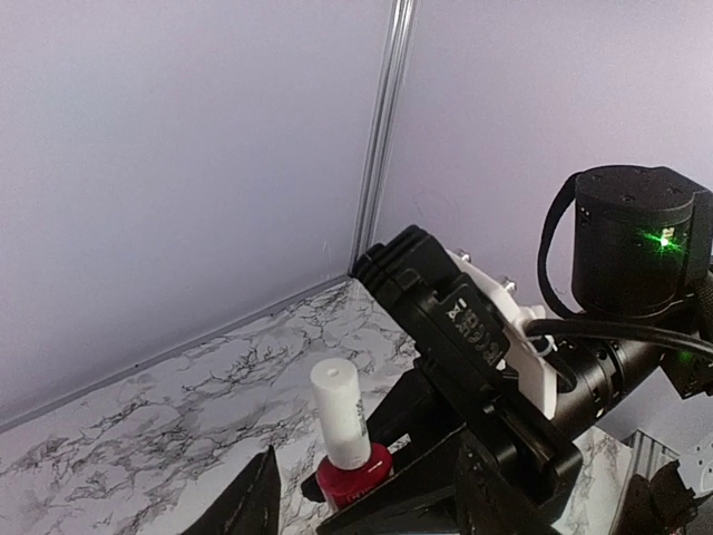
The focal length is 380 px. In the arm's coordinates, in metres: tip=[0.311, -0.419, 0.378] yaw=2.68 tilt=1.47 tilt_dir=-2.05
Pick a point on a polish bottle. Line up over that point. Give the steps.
Polish bottle: at (354, 467)
Spot straight below the gripper: below the picture
Gap right in the picture ≈ 0.002 m
Gap up in the picture ≈ 0.021 m
Picture right, in the arm's axes = (cos(yaw), sin(yaw)) = (cos(2.68), sin(2.68)) = (-0.895, 0.445)
Picture up, in the arm's axes = (-sin(yaw), cos(yaw)) = (-0.445, -0.895)
Move = gap right × picture right + gap up × picture up = 0.002 × (-0.895, 0.445) + 0.021 × (-0.445, -0.895) = (-0.011, -0.018) m
Goal = tip + move = (0.311, -0.419) + (-0.011, -0.018) = (0.300, -0.437) m
Distance to move = √((-0.011)² + (-0.018)²) = 0.021 m
Lined up already (within 0.02 m)? 0.021 ≥ 0.02, so no
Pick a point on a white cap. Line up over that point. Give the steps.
White cap: at (335, 378)
Spot straight below the gripper: below the picture
Gap right in the picture ≈ -0.011 m
Gap up in the picture ≈ 0.027 m
Picture right, in the arm's axes = (cos(yaw), sin(yaw)) = (cos(2.68), sin(2.68)) = (-0.895, 0.445)
Picture up, in the arm's axes = (-sin(yaw), cos(yaw)) = (-0.445, -0.895)
Move = gap right × picture right + gap up × picture up = -0.011 × (-0.895, 0.445) + 0.027 × (-0.445, -0.895) = (-0.002, -0.029) m
Goal = tip + move = (0.311, -0.419) + (-0.002, -0.029) = (0.309, -0.448) m
Distance to move = √((-0.002)² + (-0.029)²) = 0.029 m
Lined up already (within 0.02 m)? 0.029 ≥ 0.02, so no
